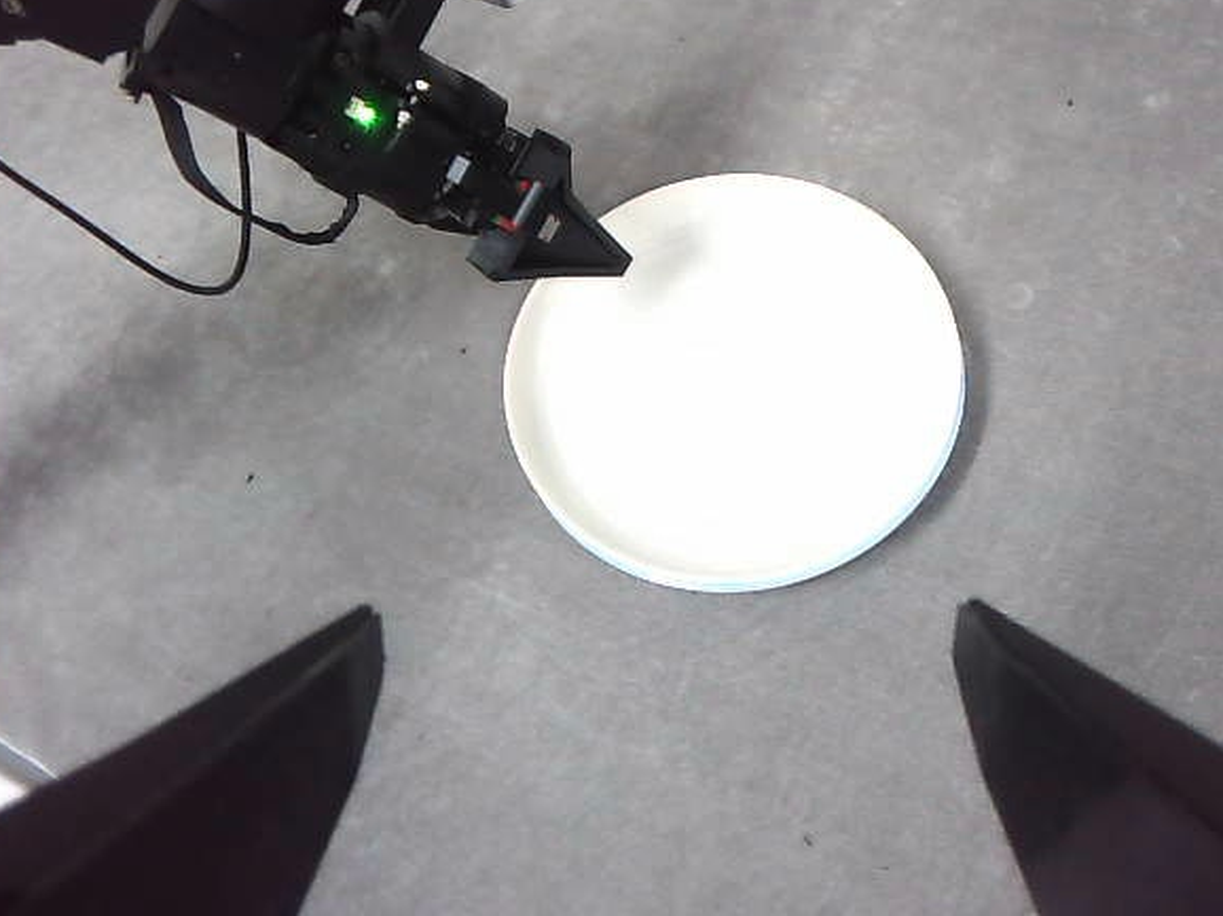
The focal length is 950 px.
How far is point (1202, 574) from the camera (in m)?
0.371
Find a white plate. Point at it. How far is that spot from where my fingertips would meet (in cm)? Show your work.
Where the fingertips would meet: pixel (676, 634), depth ≈ 12.3 cm
White plate: pixel (733, 409), depth ≈ 44.1 cm
Forward = object depth - fingertip depth = 44.1 - 12.3 = 31.8 cm
Right of the fingertips ≈ 2.9 cm
Down from the fingertips ≈ -2.8 cm
Straight-line distance = √(forward² + right² + down²) = √(31.8² + 2.9² + (-2.8)²) = 32.1 cm
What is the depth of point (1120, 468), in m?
0.398
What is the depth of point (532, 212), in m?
0.389
